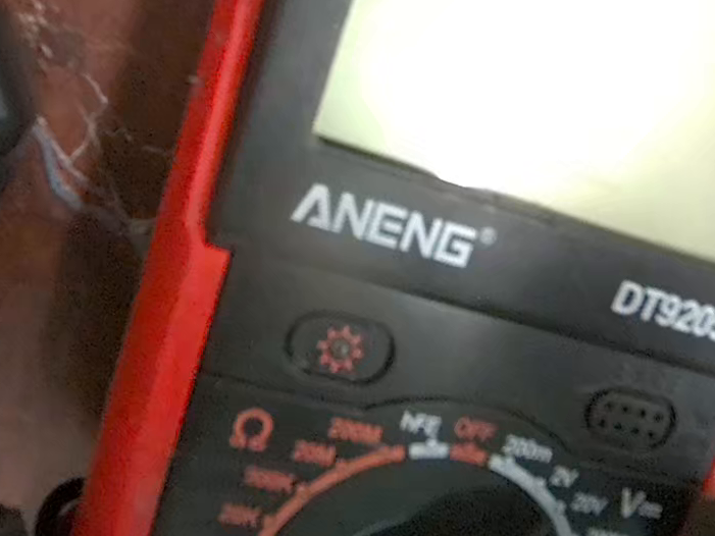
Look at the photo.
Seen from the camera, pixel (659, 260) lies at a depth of 0.082 metres.
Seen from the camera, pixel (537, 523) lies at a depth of 0.090 metres.
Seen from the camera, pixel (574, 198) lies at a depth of 0.077 metres.
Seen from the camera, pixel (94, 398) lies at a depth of 0.116 metres.
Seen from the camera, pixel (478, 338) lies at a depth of 0.081 metres.
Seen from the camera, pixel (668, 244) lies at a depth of 0.081 metres.
